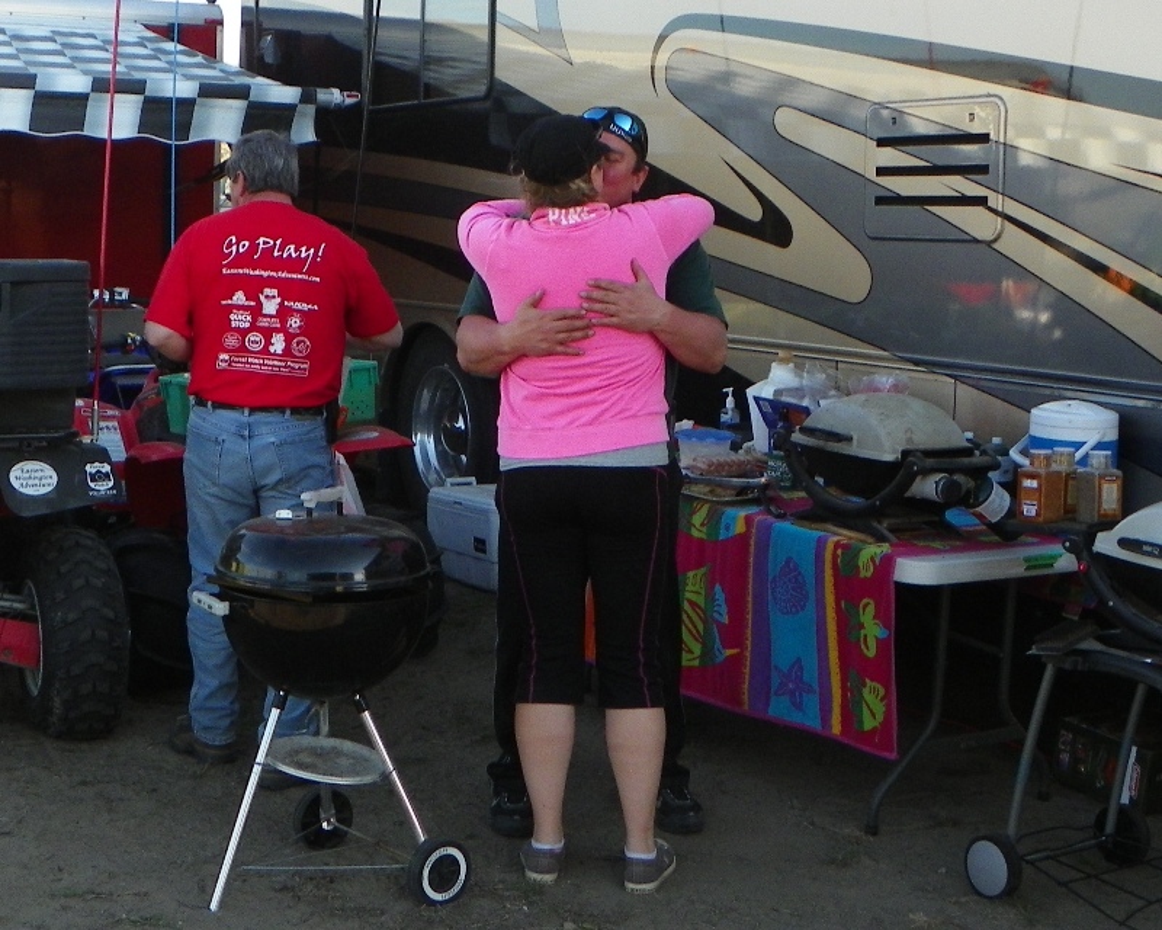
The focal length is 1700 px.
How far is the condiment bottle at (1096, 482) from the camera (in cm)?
426.2
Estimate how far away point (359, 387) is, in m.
6.426
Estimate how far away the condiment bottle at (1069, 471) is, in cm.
430.1
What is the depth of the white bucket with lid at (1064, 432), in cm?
439.5
